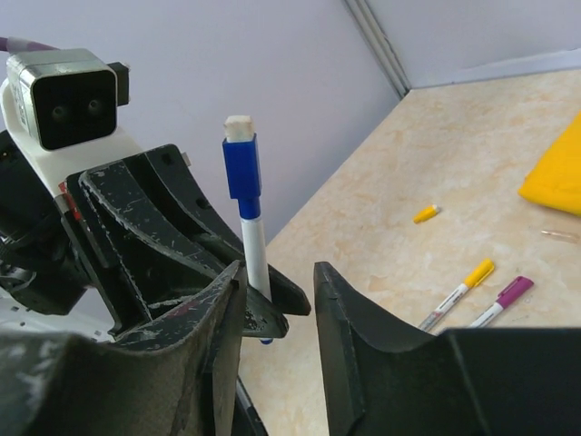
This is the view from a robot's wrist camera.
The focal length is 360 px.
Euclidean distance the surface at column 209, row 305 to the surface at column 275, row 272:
0.07 metres
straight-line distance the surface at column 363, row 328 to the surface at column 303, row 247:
0.61 metres
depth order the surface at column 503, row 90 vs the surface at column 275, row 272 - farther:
the surface at column 503, row 90
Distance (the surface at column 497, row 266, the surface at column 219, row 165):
0.56 metres
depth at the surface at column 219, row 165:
0.76 metres
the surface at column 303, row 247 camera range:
0.69 metres
